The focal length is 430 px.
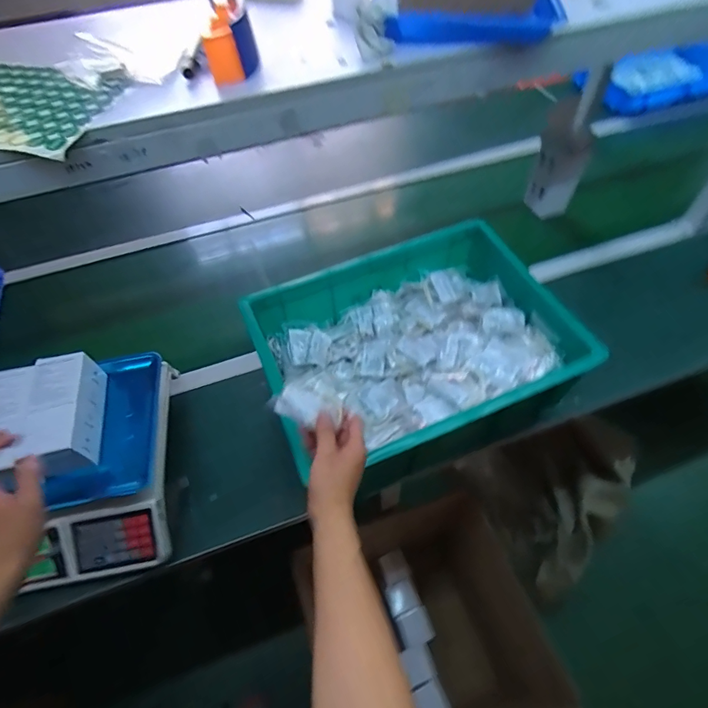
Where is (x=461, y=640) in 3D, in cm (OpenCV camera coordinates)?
(28.7, 76.0, 113.5)

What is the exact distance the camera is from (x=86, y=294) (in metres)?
1.12

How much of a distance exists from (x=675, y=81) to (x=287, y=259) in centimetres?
145.9

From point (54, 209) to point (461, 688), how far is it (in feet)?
5.54

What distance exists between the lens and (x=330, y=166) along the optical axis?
1.48 metres

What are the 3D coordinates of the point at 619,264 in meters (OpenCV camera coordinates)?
(0.622, -0.210, 1.001)

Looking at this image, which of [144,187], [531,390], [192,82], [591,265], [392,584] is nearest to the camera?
[192,82]

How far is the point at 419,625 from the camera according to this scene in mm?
1100

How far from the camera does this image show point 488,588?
1173mm

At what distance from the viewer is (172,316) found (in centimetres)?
119.7

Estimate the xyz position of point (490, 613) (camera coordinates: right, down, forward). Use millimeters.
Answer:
(361, 689, 1135)

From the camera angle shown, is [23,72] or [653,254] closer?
[23,72]

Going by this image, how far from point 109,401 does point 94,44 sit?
510 millimetres

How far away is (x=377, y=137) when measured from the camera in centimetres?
143.6

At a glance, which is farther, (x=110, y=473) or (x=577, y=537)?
(x=577, y=537)

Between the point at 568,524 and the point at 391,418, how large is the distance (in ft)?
2.34

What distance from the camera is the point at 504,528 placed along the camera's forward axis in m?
1.22

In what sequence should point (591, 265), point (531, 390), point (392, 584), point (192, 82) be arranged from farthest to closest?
point (392, 584), point (591, 265), point (531, 390), point (192, 82)

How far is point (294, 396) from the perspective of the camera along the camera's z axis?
51.2 centimetres

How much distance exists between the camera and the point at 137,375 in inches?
28.87

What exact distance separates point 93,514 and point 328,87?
2.210ft

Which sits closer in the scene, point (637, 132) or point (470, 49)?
point (470, 49)

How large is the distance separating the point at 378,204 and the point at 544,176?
0.44 m
